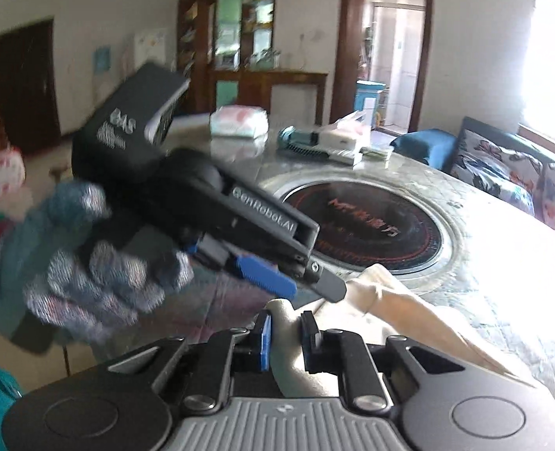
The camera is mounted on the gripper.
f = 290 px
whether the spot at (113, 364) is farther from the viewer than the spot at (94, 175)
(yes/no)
no
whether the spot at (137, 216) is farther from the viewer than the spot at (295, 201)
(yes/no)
no
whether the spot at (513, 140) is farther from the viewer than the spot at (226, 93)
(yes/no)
no
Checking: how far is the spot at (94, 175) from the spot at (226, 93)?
416 centimetres
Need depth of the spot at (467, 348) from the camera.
19 centimetres
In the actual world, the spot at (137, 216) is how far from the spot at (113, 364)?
10 centimetres
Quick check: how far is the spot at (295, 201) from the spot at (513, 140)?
193 centimetres
